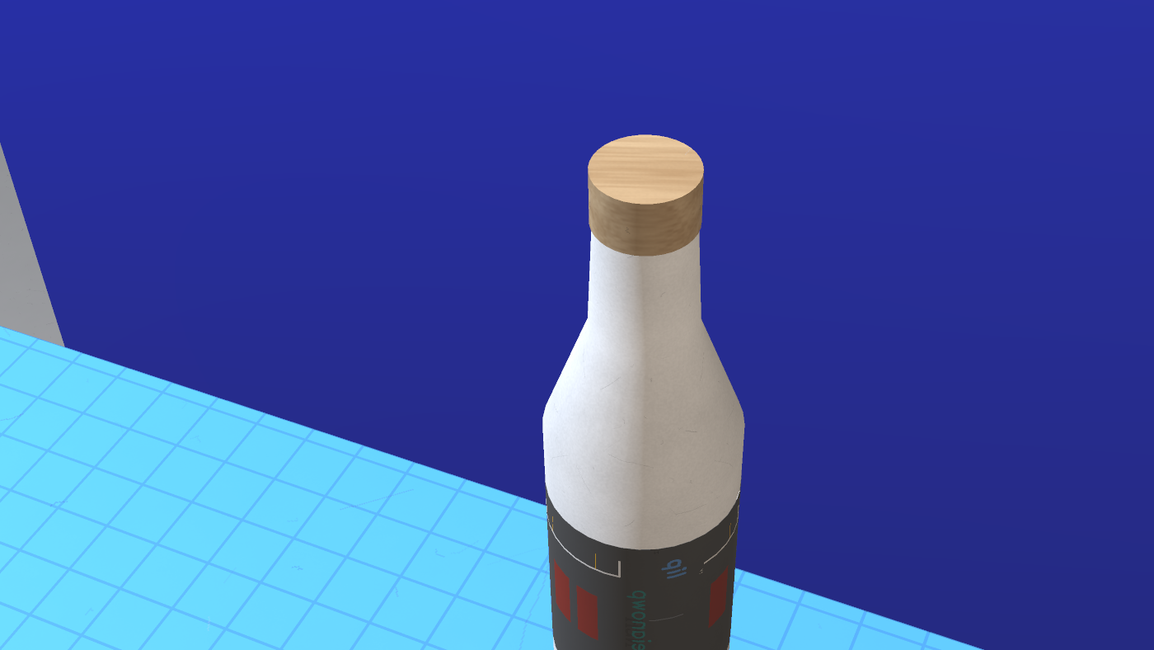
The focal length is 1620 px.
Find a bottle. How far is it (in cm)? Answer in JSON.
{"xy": [643, 424], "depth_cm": 45.1}
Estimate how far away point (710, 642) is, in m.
0.519
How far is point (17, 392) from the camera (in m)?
0.696
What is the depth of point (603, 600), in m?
0.495
